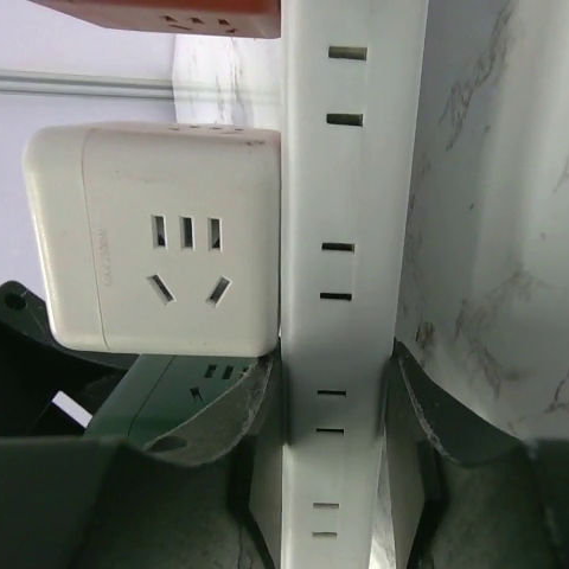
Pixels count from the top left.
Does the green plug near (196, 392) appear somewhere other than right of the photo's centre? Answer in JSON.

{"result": "yes"}

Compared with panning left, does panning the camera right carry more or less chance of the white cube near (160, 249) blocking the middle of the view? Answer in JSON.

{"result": "less"}

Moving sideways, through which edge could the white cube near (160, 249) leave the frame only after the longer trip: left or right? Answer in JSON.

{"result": "right"}

